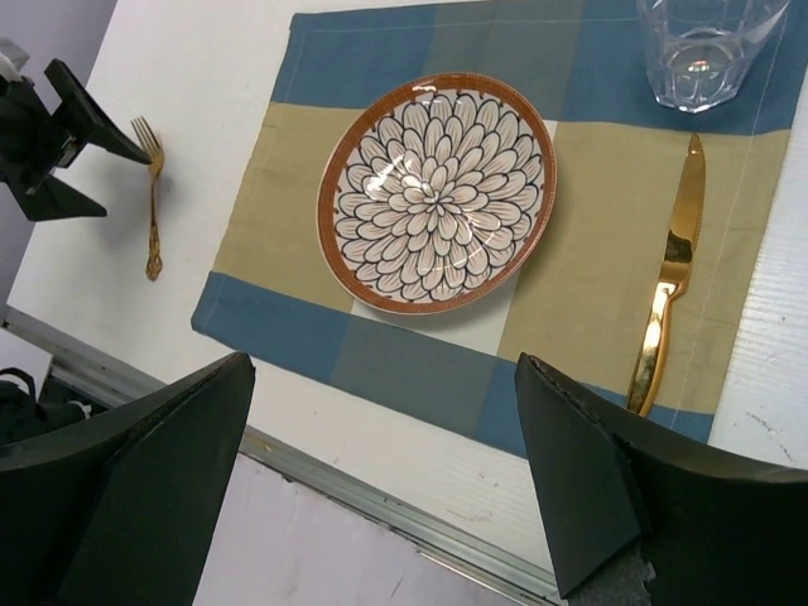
1. you're the gripper. is the gold knife at 669,284 less than 20 inches from your fingertips? Return a boolean.
True
